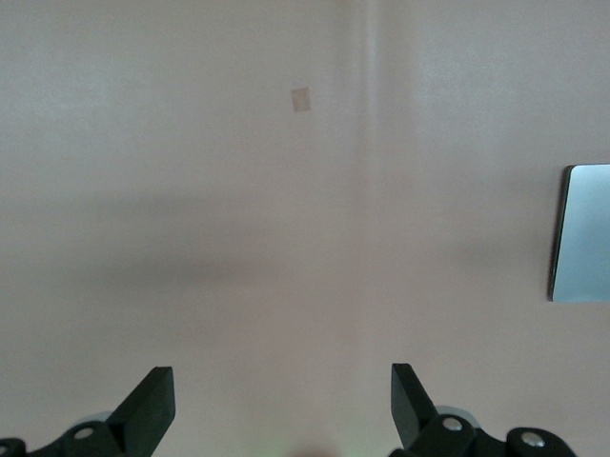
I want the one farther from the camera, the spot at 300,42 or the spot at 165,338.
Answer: spot at 165,338
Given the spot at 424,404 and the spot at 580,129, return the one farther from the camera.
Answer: spot at 580,129
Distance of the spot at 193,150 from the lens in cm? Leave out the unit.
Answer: 50.5
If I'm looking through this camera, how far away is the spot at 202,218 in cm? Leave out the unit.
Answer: 53.1
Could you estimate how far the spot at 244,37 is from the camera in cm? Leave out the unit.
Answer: 46.9
